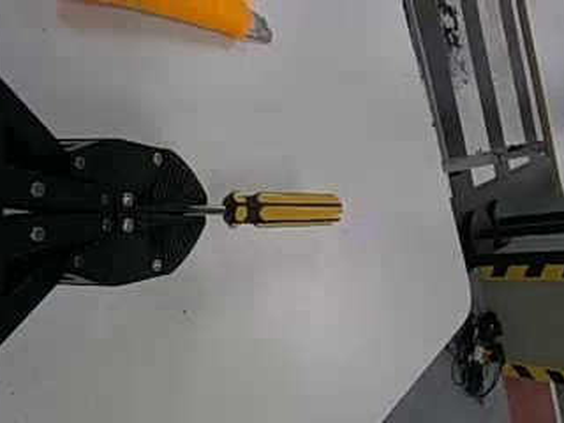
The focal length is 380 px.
Prompt: Estimate the real-world distance between the spot at pixel column 378, row 145 and the spot at pixel column 457, row 41. [millimeters]
Response: 2475

Prompt: Judge whether the spot at pixel column 378, row 145 lies more than 800 mm away from the camera.
Response: No.

Prompt: Estimate the true distance between the spot at pixel column 541, row 245 and the spot at pixel column 247, row 326. [millimeters]
Response: 2413

Prompt: I'm checking: the spot at pixel column 457, row 41 further than 4000 mm from the camera?
Response: No.

Prompt: Say the depth of the spot at pixel column 251, row 29. [millimeters]
Response: 290

Prompt: What depth would a depth sensor at the camera report for the spot at pixel column 55, row 29? [millimeters]
Response: 220

